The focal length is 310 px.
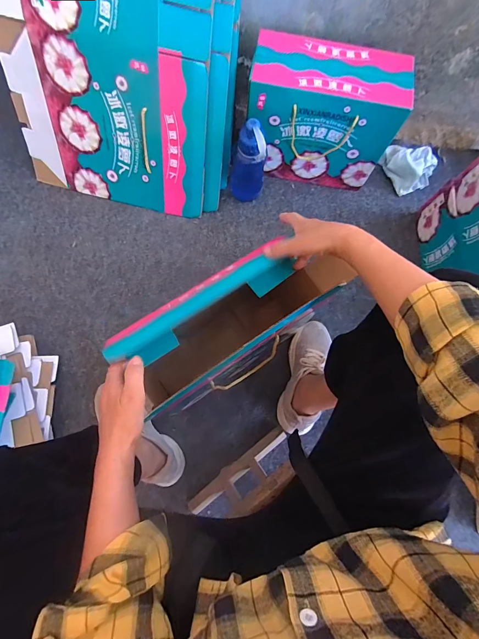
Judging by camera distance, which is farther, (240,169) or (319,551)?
(240,169)

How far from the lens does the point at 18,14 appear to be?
1.950 feet

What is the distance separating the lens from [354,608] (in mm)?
223

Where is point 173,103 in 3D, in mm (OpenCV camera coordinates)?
(-136, -444, 640)

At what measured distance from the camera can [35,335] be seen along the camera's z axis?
744mm

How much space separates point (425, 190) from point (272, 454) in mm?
874

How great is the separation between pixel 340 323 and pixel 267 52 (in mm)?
618

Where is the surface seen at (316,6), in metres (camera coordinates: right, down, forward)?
(0.169, -0.689, 0.685)

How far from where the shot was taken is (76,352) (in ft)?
2.43

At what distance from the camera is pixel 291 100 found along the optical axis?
67.4 centimetres

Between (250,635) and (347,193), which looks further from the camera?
(347,193)

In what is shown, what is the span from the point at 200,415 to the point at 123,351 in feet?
1.12

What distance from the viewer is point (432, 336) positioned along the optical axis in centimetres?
26.9

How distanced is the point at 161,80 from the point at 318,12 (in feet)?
1.33

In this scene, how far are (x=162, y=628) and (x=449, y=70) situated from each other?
3.939ft

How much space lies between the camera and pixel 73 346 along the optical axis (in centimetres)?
74.5

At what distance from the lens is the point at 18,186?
0.84 meters

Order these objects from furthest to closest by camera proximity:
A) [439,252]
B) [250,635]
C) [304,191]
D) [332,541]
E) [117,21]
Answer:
[304,191] → [439,252] → [117,21] → [332,541] → [250,635]

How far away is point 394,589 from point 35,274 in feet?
2.92

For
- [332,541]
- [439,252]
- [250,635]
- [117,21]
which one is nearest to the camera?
[250,635]

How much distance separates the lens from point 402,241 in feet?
2.79

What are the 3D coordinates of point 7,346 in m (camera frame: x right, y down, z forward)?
(-0.500, 0.058, 0.673)

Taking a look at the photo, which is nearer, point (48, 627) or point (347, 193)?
point (48, 627)
